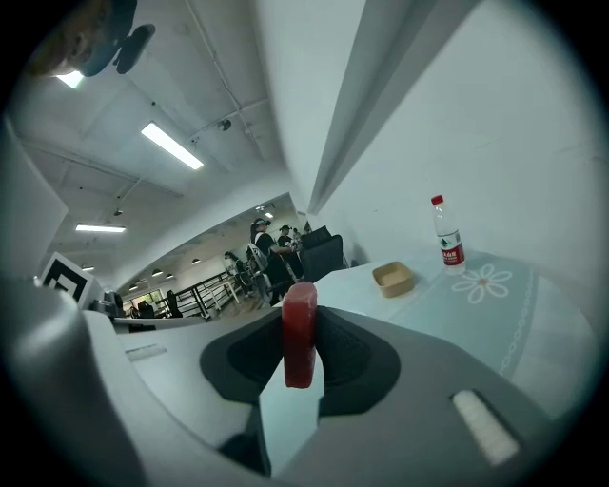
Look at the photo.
**Question:** Depth to the surface at column 181, row 196, please. Measure in metres. Round it.
**Answer:** It's 3.0 m away.

**Question:** need distance the surface at column 181, row 196 to the surface at column 195, row 233
Measure in metres. Round it.
**Answer:** About 1.1 m, straight-line.

**Question:** Looking at this photo, is the surface at column 325, row 206 or the surface at column 199, row 182 farther from where the picture was taken?
**Answer:** The surface at column 199, row 182.

**Question:** Estimate the distance between the camera and the surface at column 338, row 279. Measure in metres. Round it.
**Answer:** The camera is 0.7 m from the surface at column 338, row 279.

**Question:** distance from camera to the surface at column 219, row 197 in metres? Round it.
**Answer:** About 3.1 m.

**Question:** Identify whichever of the surface at column 195, row 233 and the surface at column 351, row 259 lies farther from the camera.
**Answer:** The surface at column 195, row 233 lies farther out.

**Question:** Work out how far the surface at column 338, row 279 is from the surface at column 351, row 259. Measure in metres. Round it.
**Answer:** Roughly 1.2 m in a straight line.

**Question:** Next, the distance between the surface at column 199, row 182 and the surface at column 219, row 197. Measure in metres. Round it.
**Answer:** Just about 0.7 m.

